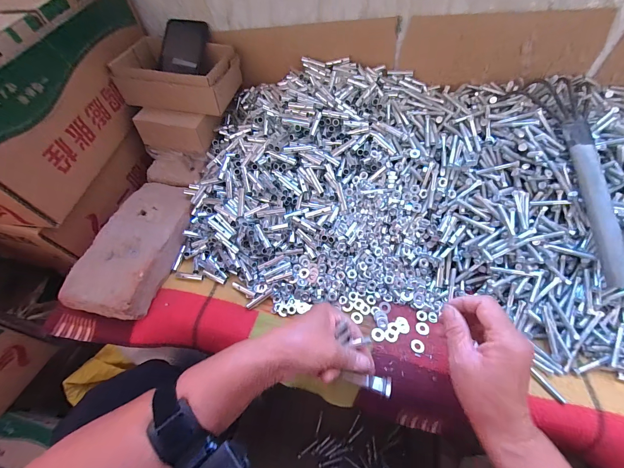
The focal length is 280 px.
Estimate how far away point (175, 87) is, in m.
0.47
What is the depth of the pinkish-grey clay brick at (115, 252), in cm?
44.6
